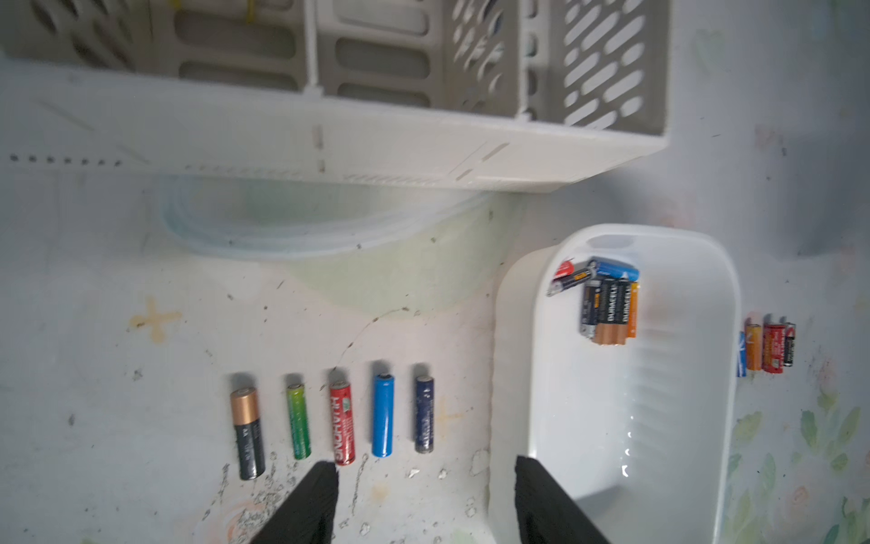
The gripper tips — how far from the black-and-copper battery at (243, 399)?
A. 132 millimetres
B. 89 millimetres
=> A.
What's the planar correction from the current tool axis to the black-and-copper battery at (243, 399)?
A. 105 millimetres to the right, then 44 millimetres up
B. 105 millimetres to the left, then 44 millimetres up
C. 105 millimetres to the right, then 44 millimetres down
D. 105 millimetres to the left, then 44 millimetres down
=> D.
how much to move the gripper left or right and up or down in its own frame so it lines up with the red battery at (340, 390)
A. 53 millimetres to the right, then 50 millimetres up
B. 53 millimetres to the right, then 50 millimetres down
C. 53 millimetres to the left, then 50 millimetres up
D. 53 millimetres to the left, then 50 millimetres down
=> D.
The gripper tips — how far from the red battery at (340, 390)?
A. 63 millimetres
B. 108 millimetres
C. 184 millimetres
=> B.
